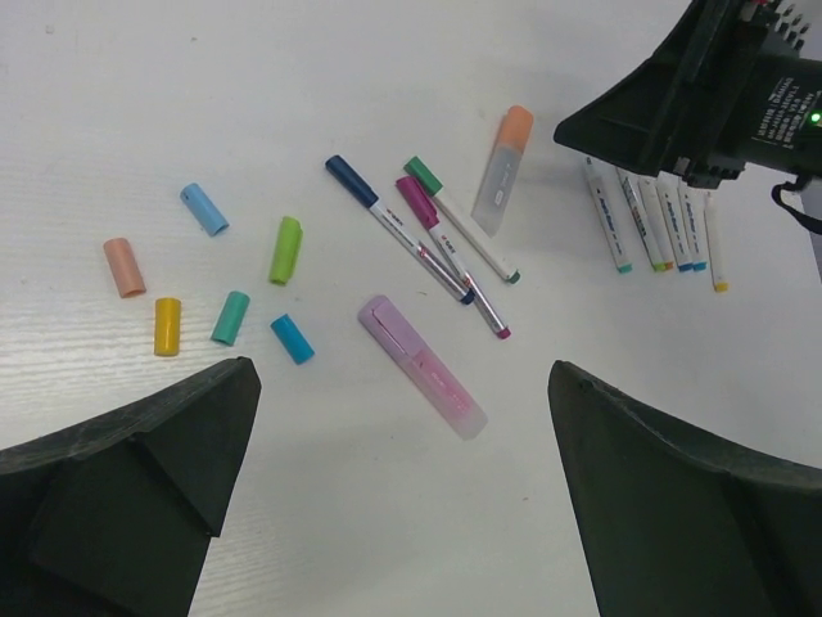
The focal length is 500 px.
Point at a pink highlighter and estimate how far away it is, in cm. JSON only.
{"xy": [423, 366], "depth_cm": 33.4}
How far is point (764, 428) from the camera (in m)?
0.525
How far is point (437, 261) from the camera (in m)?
0.359
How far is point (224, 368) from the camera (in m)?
0.131
